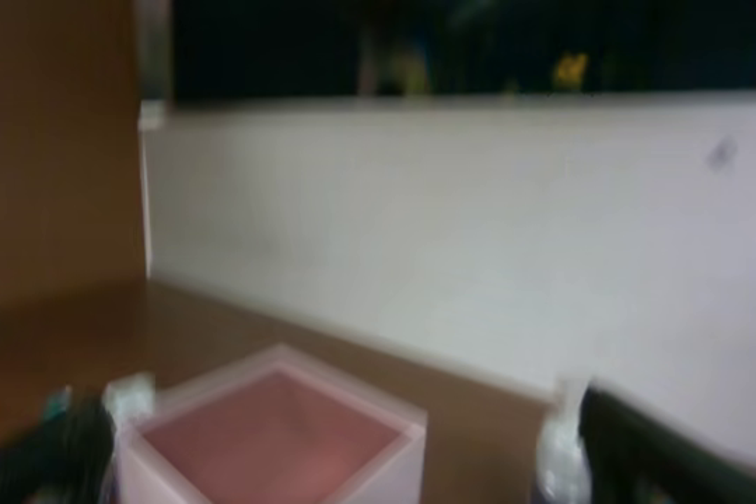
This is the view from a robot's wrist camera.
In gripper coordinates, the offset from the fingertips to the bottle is 162 mm to the right, 199 mm down and 152 mm forward.
